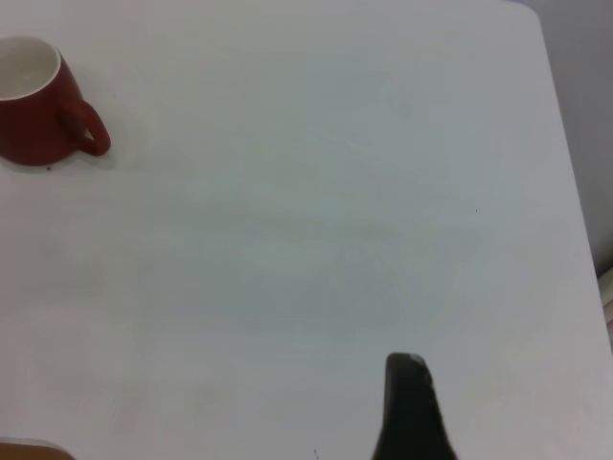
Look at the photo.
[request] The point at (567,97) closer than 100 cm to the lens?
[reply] yep
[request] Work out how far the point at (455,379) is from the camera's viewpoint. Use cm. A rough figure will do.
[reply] 48 cm
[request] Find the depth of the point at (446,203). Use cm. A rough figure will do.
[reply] 56 cm
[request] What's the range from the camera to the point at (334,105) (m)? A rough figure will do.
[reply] 0.62 m
